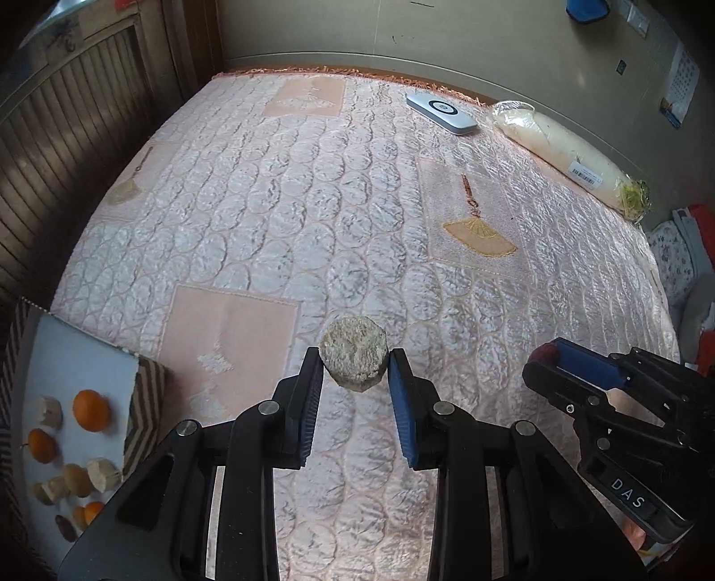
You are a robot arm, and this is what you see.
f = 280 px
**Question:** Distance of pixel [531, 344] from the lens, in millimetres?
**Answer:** 186 mm.

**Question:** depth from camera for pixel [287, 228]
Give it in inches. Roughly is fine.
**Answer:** Close to 8 in.

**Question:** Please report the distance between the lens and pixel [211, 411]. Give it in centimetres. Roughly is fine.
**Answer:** Somewhere near 15 cm.

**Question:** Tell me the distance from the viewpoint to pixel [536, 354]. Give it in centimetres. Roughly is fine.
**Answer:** Depth: 13 cm.

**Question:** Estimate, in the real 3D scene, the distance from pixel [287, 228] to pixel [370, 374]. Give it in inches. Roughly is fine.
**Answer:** 6 in

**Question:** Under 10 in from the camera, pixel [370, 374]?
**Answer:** Yes.

